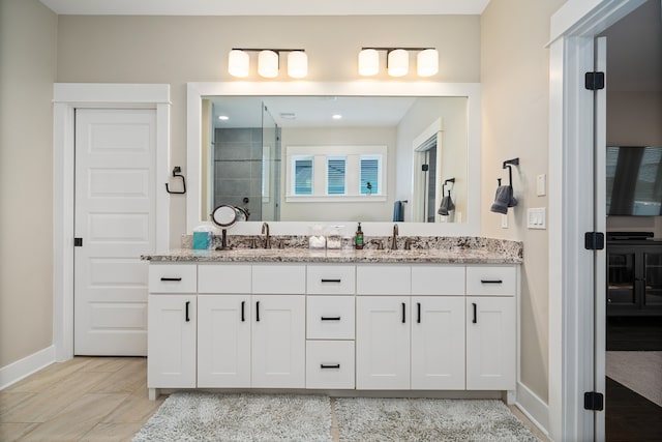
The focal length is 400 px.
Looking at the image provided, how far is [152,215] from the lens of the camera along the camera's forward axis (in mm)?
3086

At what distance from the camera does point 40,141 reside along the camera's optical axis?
289 cm

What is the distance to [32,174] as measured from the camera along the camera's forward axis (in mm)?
2820

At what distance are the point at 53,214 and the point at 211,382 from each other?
181 cm

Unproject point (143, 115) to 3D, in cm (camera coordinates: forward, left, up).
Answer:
(308, 145, 82)

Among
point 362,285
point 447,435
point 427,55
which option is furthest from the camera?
point 427,55

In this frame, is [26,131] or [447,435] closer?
[447,435]

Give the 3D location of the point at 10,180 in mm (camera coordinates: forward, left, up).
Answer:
(2637, 2125, 268)

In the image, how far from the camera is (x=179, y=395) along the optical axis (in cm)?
243

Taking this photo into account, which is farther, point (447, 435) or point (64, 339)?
point (64, 339)

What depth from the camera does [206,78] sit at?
9.78 ft

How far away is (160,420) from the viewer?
2.15 metres

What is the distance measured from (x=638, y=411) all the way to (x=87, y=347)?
12.3 ft

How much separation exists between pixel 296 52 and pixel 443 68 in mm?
1095

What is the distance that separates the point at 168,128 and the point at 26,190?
3.42 feet

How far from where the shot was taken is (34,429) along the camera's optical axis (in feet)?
6.83

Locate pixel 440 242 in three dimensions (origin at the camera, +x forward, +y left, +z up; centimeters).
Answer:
(294, -81, -16)

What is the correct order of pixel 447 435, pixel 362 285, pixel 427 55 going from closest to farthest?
pixel 447 435 → pixel 362 285 → pixel 427 55

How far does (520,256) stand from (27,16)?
3630mm

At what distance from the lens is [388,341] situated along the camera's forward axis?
7.76ft

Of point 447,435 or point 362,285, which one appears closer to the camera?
point 447,435

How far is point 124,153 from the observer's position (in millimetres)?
3092

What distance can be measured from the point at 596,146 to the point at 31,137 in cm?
351
